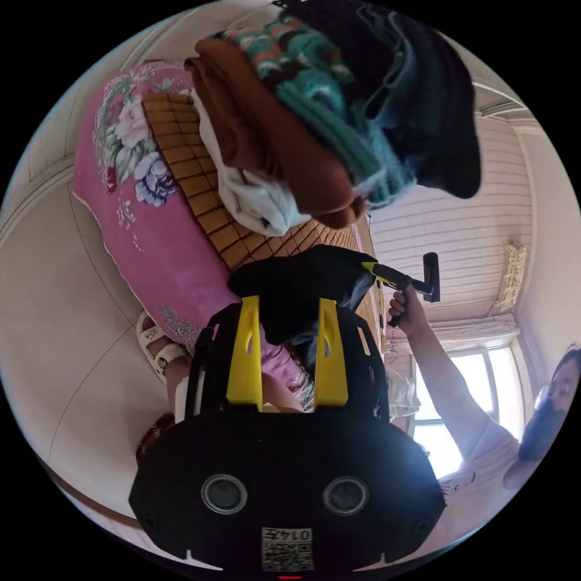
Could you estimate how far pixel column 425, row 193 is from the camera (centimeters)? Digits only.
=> 153.5
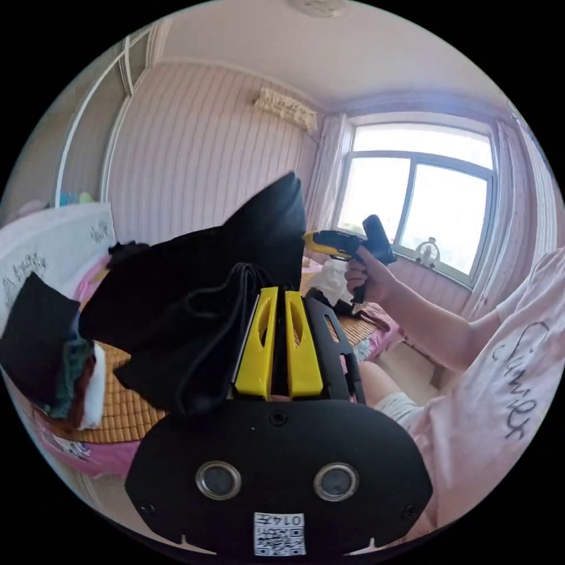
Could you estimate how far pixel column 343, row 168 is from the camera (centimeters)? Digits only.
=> 246.1
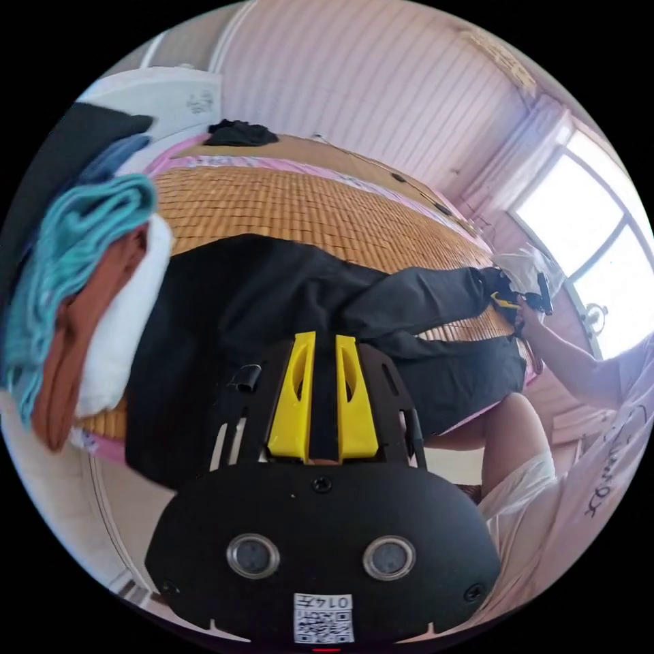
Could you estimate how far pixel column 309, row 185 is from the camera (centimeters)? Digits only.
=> 66.3
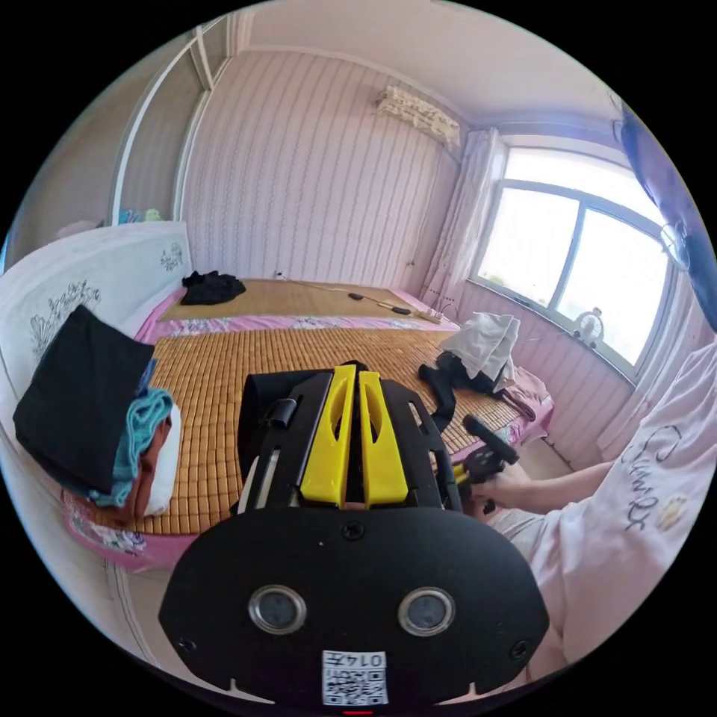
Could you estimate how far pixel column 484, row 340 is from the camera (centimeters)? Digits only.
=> 102.3
